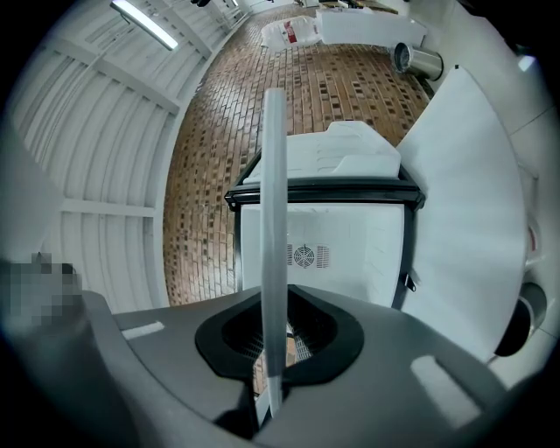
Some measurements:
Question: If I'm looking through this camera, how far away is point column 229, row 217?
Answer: Roughly 31.7 inches from the viewpoint.

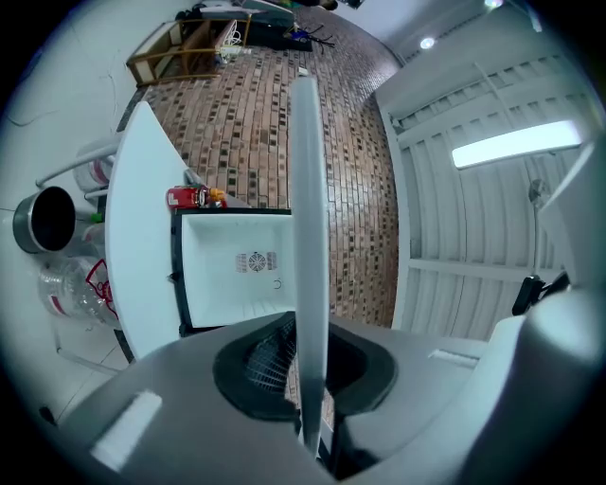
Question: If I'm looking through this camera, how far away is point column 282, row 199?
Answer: Roughly 33.7 inches from the viewpoint.

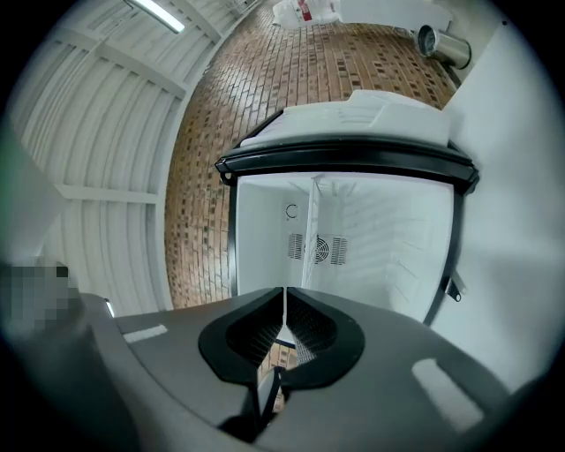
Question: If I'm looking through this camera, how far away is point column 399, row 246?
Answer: Roughly 12.0 inches from the viewpoint.

